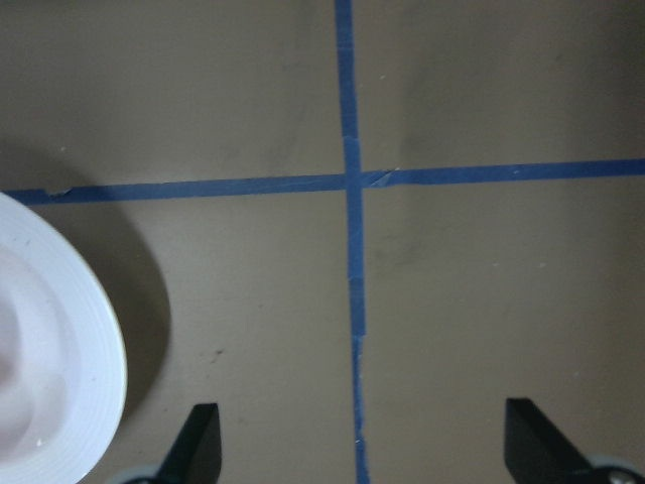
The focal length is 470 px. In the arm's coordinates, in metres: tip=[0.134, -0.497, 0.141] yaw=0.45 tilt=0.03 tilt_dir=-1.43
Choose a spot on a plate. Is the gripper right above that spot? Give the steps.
Plate: at (61, 342)
Going straight down, the gripper lands at: (345, 300)
Error right in the image: about -0.183 m
Error up in the image: about -0.024 m
Image right, in the arm's axes = (cos(yaw), sin(yaw)) = (cos(0.45), sin(0.45)) = (0.900, 0.435)
Image up, in the arm's axes = (-sin(yaw), cos(yaw)) = (-0.435, 0.900)
Move = error right * image right + error up * image up = -0.183 * (0.900, 0.435) + (-0.024) * (-0.435, 0.900) = (-0.154, -0.101) m
Target = tip + move = (0.134, -0.497) + (-0.154, -0.101) = (-0.020, -0.598) m
Distance to move = sqrt((-0.154)^2 + (-0.101)^2) = 0.184 m
Lined up (within 0.02 m)? 0.184 >= 0.02, so no
